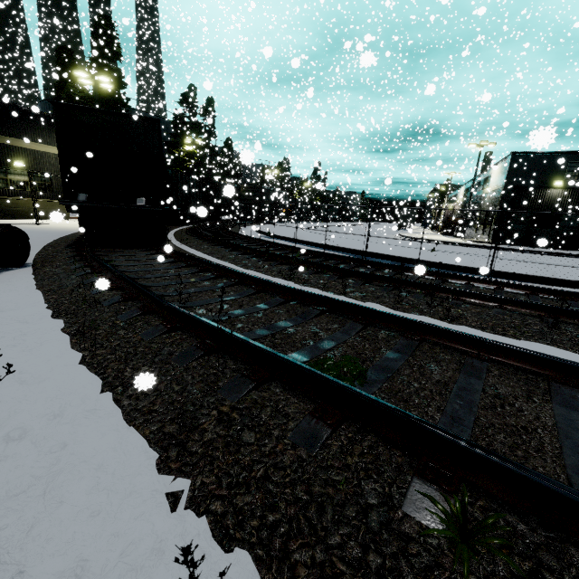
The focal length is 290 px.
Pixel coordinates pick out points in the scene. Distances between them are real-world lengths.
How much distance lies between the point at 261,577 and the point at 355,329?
2950 millimetres

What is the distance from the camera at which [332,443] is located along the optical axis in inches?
77.9

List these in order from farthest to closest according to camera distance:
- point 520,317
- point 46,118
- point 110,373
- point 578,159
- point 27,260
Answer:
point 578,159 → point 46,118 → point 27,260 → point 520,317 → point 110,373

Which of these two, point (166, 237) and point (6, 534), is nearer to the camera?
point (6, 534)

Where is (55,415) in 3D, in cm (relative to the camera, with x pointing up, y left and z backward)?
(-97, 180, -223)

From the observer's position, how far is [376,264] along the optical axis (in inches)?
357

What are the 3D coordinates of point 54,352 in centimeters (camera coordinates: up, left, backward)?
(-68, 255, -315)

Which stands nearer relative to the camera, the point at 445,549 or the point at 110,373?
the point at 445,549

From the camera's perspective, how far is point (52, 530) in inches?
57.6

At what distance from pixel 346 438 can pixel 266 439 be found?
560 millimetres

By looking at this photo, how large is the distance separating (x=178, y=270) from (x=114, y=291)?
2158 millimetres

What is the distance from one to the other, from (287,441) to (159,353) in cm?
180

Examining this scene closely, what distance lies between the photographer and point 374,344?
366 cm

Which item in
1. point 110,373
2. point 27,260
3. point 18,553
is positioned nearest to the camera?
point 18,553

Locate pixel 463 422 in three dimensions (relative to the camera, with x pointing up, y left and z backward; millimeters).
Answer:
(-1059, -1382, -2297)

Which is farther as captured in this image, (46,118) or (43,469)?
(46,118)

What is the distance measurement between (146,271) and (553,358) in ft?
24.0

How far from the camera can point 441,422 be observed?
7.39ft

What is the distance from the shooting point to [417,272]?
16.2ft

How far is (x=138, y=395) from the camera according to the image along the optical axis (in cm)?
249

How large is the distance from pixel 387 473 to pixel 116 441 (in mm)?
1838

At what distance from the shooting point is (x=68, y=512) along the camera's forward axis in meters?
1.55

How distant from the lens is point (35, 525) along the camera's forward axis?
1.48 m
